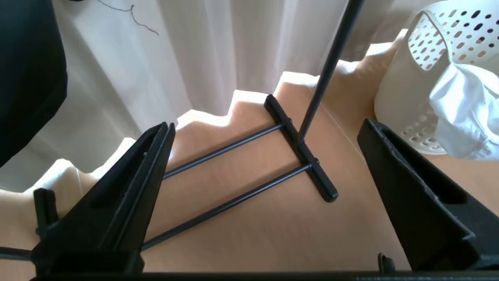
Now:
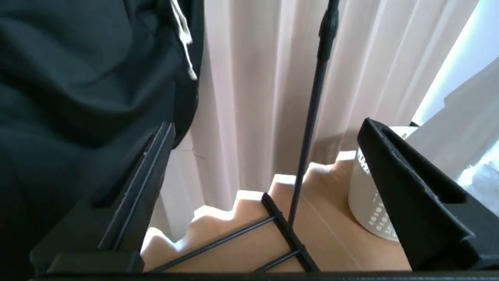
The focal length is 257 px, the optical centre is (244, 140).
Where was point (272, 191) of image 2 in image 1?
[278, 93]
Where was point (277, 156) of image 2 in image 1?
[288, 47]
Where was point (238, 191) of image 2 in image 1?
[235, 92]
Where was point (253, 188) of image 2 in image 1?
[254, 88]
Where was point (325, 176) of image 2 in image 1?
[347, 74]
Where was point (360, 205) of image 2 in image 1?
[394, 111]
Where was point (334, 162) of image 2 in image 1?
[360, 56]
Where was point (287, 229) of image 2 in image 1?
[297, 140]
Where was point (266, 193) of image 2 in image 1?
[271, 96]
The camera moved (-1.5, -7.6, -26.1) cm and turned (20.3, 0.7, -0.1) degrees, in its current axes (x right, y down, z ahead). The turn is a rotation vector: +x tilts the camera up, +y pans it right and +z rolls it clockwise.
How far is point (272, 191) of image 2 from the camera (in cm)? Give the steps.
In image 1: (278, 93)
Lens distortion: small
Without the rotation = (278, 93) rotated by (-20.3, -0.7, 0.1) degrees = (275, 185)
Disparity in y = 185 - 191 = -6 px, too small to triangulate
Estimated depth ~ 125.1 cm
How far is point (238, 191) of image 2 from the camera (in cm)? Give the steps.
In image 1: (235, 92)
Lens distortion: small
Without the rotation = (235, 92) rotated by (-20.3, -0.7, 0.1) degrees = (232, 184)
Disparity in y = 184 - 191 = -7 px, too small to triangulate
Estimated depth ~ 120.7 cm
